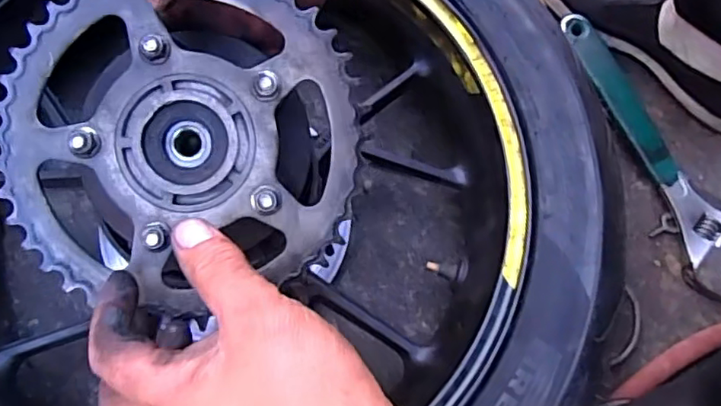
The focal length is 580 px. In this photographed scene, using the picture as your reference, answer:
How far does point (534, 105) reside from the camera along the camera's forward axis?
0.433 m

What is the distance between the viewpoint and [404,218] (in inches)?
21.23

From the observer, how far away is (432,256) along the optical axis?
0.535 metres

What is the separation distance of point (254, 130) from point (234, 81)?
0.098 feet

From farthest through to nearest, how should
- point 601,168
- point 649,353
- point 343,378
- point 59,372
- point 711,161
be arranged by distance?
point 711,161
point 649,353
point 59,372
point 601,168
point 343,378

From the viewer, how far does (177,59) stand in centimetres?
31.7

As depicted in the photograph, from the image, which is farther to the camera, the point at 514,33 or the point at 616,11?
the point at 616,11

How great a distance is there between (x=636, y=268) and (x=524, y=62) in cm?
24.0

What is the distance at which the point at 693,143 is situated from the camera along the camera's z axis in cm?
59.3

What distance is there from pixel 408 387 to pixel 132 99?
26.3cm

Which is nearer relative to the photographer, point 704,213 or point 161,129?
point 161,129

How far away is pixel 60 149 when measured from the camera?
31.0 centimetres

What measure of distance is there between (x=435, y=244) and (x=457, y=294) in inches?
3.92

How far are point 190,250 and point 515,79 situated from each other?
0.935 feet

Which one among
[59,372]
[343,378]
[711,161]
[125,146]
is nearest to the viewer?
[343,378]

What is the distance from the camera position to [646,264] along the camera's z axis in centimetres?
55.5

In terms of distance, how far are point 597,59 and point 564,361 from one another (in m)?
0.334

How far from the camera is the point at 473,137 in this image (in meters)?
0.463

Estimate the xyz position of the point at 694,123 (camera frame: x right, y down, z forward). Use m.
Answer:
(0.329, -0.080, 0.599)

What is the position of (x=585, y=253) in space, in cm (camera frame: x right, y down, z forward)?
(14.7, 3.3, 39.8)

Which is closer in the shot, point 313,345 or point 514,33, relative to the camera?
point 313,345

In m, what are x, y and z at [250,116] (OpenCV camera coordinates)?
(-0.063, -0.049, 0.325)

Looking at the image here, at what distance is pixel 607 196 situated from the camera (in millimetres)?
412
